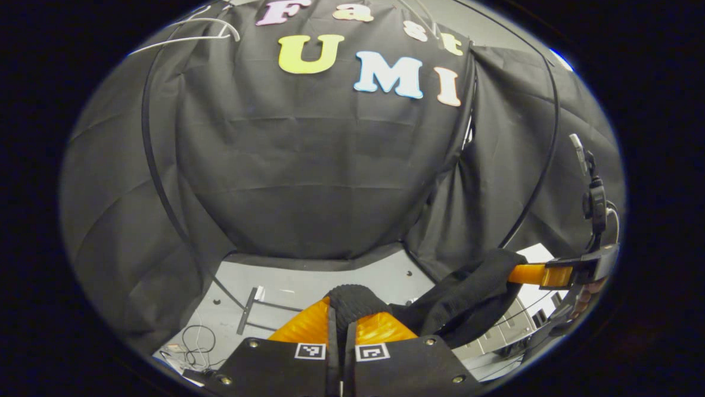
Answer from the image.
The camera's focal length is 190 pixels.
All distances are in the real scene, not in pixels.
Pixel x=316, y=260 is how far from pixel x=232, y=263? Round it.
57 cm
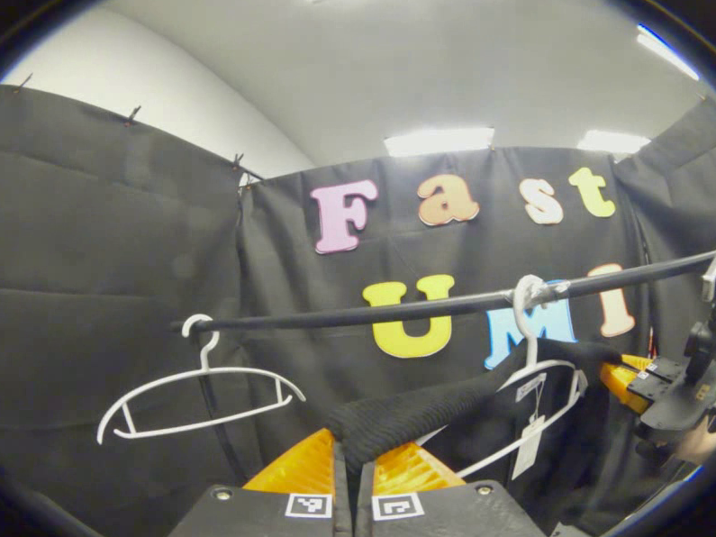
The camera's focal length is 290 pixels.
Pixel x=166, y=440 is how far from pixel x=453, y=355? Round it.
100 cm
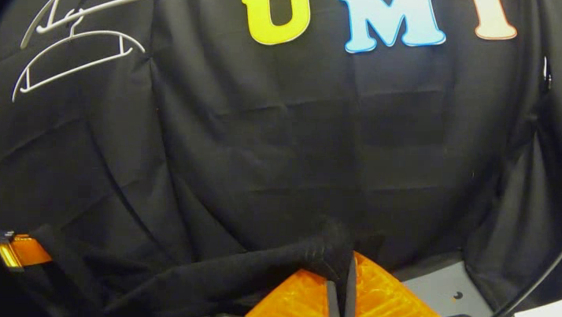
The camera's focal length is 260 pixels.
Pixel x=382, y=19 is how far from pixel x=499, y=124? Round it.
59 cm
